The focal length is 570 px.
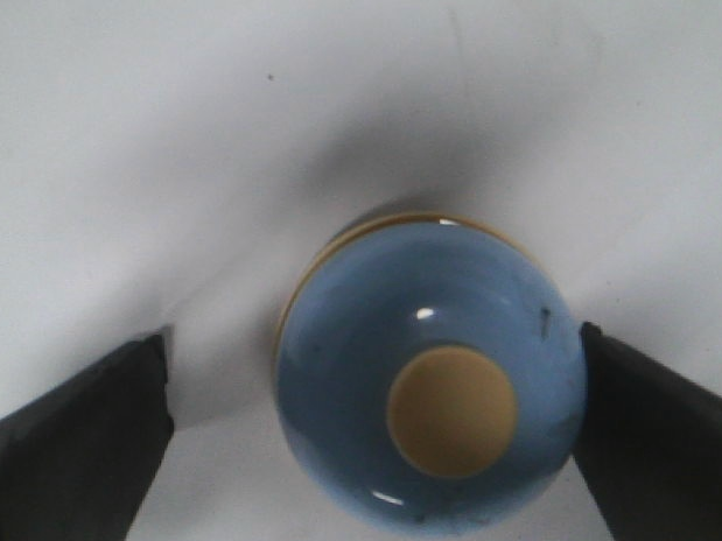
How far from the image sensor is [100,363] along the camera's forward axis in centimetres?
10.1

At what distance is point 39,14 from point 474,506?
13.1 centimetres

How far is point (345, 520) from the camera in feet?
0.431

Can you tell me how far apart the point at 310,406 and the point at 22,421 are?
0.140 feet

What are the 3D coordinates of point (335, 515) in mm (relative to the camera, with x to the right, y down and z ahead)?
(-6, 55, 131)

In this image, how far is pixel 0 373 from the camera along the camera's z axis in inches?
4.88

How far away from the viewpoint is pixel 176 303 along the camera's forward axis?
12.6 centimetres

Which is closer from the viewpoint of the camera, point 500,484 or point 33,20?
point 500,484

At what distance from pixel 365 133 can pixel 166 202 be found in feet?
0.153

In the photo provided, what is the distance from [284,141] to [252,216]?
0.060 ft

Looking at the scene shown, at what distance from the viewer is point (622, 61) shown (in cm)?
13.3

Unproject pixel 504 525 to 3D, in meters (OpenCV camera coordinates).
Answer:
(0.033, 0.058, 0.135)

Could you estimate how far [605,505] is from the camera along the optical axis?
0.326 ft

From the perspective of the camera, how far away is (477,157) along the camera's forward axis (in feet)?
0.430

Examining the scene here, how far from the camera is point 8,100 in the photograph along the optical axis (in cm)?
12.2

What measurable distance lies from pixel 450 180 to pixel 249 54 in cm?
5.3

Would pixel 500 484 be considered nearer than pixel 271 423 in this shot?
Yes

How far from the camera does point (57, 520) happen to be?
0.079 m

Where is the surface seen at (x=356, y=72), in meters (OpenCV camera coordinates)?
(-0.001, -0.045, 0.128)

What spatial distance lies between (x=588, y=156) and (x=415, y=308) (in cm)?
6.6
